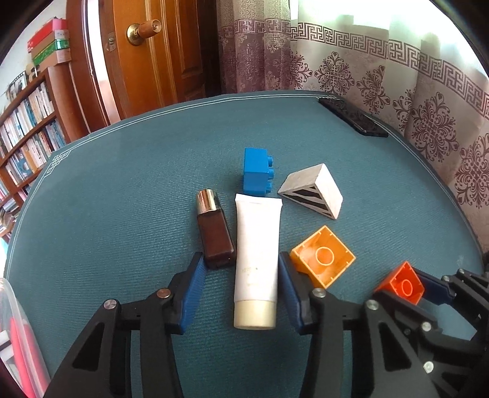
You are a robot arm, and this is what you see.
**Test: the brown bottle width greater than 0.79 cm? Return JSON.**
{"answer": true}

**Hey, how wide's the white cream tube, in cm? Return JSON.**
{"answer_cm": 2.4}

**Tell me which of the brown bottle and the blue block near (259,173) is more distant from the lens. Return JSON.**
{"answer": "blue block"}

